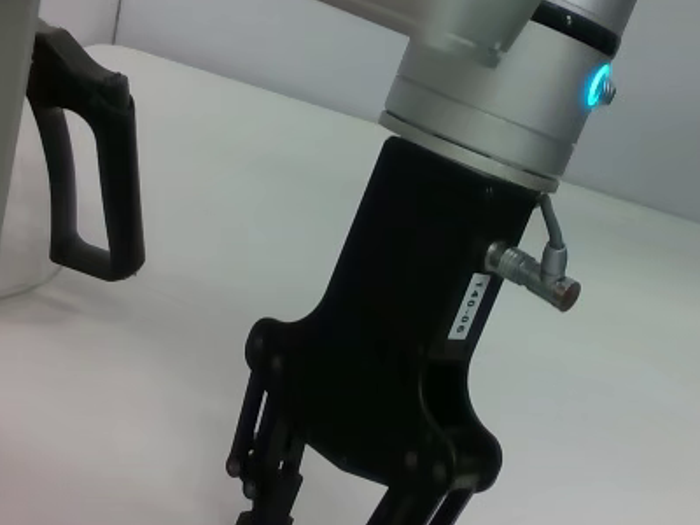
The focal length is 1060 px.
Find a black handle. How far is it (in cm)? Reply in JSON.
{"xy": [63, 81], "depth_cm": 44.3}
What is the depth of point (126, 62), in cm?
89.1
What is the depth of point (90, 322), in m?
0.481
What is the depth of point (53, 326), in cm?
47.0
